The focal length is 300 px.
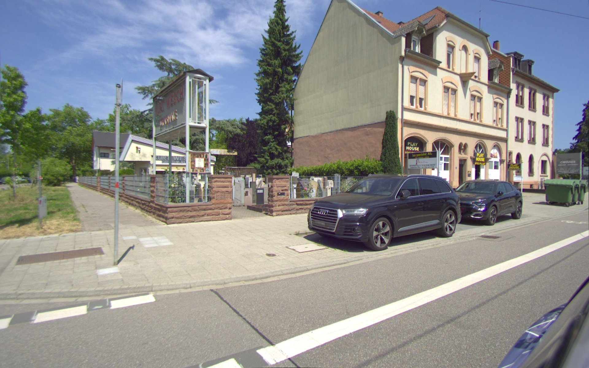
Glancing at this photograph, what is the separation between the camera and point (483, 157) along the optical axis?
25.8m

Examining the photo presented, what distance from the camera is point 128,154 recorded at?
2316 cm

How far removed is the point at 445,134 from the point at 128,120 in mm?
58543

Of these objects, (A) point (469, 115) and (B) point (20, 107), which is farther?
(A) point (469, 115)

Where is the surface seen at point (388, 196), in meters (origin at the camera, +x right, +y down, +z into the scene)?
(2.32, 0.36, 7.18)

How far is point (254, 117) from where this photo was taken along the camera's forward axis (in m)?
29.4

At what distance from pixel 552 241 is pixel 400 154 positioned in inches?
492

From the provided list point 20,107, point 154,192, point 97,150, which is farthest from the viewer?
point 97,150

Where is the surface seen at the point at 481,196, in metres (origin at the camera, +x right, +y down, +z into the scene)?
(6.76, 0.53, 10.77)

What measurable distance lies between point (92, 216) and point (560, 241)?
13712mm

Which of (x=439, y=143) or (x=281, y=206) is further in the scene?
(x=439, y=143)

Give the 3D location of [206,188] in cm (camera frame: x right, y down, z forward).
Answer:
(-259, 24, 934)

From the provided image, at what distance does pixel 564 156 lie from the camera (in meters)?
34.2

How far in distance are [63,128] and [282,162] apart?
232ft

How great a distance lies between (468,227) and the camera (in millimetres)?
10019

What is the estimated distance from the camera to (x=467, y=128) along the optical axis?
2391cm

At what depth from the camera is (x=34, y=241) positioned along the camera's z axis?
21.4ft

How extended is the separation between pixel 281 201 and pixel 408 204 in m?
4.84

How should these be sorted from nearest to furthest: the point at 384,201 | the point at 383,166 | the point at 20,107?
the point at 384,201
the point at 20,107
the point at 383,166

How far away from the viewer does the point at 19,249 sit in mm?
5956

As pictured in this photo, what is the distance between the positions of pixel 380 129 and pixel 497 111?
46.7 feet

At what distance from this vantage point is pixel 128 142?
23099mm

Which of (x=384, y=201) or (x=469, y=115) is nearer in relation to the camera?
(x=384, y=201)
